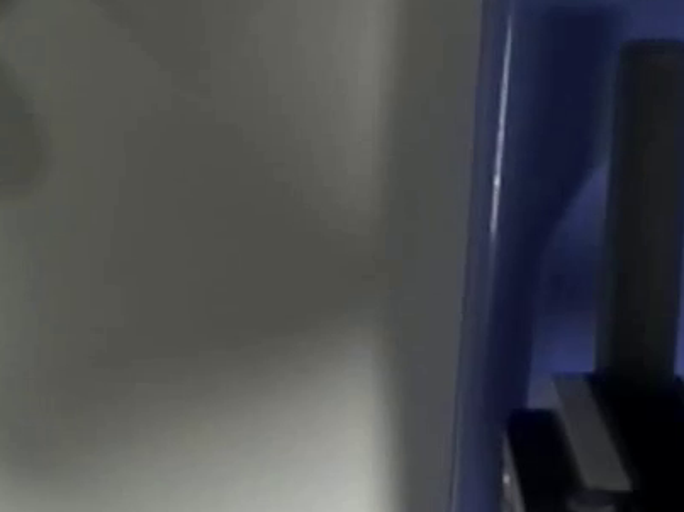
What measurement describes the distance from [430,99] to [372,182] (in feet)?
0.070

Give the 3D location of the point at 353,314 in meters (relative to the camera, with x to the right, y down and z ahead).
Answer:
(0.003, 0.013, 0.250)

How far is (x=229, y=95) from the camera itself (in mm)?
231

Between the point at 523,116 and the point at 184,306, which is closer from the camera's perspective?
the point at 523,116

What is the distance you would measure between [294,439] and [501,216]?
4.01 inches

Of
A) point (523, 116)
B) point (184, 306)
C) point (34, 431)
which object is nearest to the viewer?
point (523, 116)

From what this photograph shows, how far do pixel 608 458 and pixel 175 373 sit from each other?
14.7cm

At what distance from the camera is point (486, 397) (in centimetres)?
20.8

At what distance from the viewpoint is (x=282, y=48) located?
0.224 meters

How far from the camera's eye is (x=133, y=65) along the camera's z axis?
0.231m

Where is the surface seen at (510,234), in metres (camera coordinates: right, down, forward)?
(0.027, -0.003, 0.188)

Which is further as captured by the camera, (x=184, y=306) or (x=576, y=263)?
(x=184, y=306)

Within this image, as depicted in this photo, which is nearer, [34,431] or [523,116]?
[523,116]

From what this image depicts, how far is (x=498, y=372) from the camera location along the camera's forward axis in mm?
203

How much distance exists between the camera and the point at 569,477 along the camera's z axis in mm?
133

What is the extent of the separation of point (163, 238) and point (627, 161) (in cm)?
12.0

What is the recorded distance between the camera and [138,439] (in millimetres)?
275

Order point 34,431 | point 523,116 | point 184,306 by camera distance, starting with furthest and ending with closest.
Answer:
point 34,431 → point 184,306 → point 523,116

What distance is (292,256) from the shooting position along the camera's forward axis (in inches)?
9.65

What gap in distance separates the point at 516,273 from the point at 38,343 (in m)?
0.124

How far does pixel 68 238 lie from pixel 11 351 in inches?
1.38

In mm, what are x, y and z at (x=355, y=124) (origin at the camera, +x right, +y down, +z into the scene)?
(3, -25, 229)

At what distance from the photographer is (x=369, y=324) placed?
250 mm
